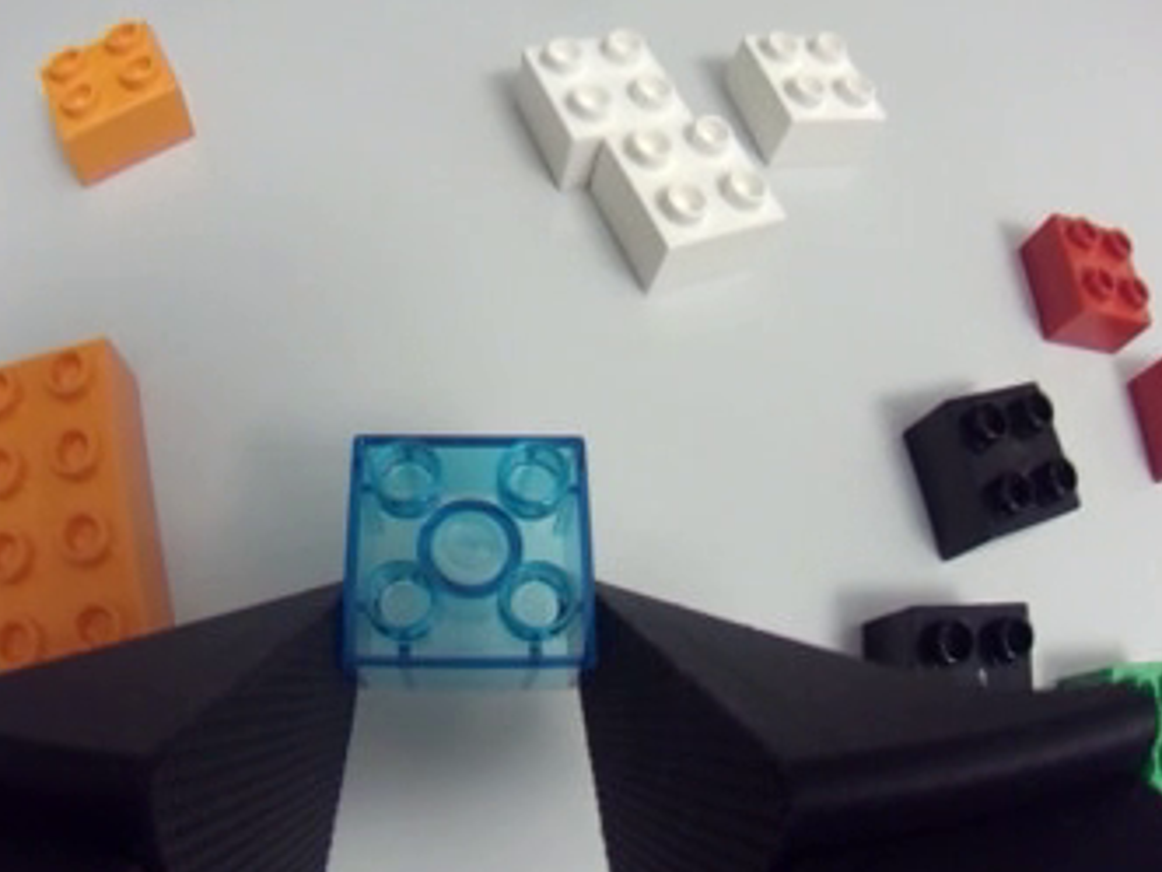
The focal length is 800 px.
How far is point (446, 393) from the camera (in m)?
0.161
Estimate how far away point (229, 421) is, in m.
0.155
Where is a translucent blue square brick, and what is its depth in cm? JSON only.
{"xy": [467, 593], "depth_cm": 10.3}
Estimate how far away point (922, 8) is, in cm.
23.8
